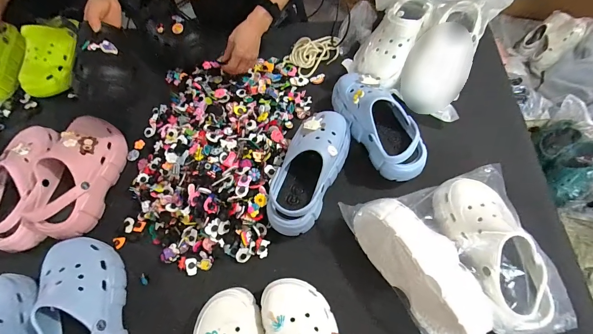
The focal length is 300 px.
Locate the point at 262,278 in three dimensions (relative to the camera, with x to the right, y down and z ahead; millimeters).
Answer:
(-63, 209, 558)

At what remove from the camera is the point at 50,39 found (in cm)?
73.5

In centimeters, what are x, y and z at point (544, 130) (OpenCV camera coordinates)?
(85.4, -12.6, 102.2)

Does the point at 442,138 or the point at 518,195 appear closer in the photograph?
the point at 518,195

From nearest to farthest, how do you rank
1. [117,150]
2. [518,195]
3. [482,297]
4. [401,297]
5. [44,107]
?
1. [482,297]
2. [401,297]
3. [518,195]
4. [117,150]
5. [44,107]

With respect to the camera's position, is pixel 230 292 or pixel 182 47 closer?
pixel 230 292

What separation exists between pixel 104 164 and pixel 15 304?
0.275 meters

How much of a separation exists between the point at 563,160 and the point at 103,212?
52.12 inches

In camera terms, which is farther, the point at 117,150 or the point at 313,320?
the point at 117,150

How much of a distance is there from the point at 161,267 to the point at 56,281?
0.161 meters

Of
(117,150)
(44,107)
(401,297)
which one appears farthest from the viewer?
(44,107)

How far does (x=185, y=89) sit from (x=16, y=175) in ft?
1.230

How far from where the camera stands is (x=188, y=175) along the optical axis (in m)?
0.584

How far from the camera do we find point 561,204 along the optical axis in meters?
0.962

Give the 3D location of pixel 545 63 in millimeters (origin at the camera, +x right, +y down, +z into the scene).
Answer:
(1326, -551, 1578)

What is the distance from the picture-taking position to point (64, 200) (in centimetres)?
55.5

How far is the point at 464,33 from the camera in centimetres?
64.2

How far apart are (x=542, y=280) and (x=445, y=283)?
5.76 inches

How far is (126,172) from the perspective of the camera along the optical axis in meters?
0.675

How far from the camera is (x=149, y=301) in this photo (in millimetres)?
561

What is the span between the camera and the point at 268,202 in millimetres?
555

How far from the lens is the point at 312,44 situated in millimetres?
773

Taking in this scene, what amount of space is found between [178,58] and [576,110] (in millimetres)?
1277
